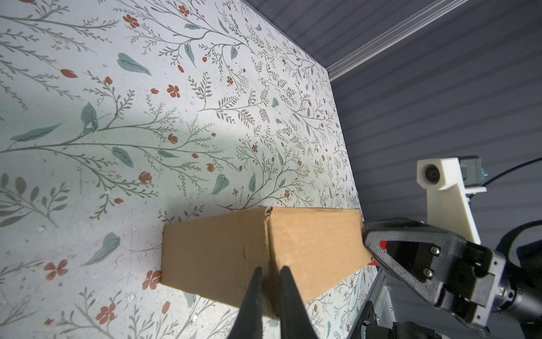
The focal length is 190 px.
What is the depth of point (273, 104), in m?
0.404
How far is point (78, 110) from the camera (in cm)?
16.9
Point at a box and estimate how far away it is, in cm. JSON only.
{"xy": [215, 249], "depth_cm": 13.1}
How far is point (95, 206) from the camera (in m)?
0.164
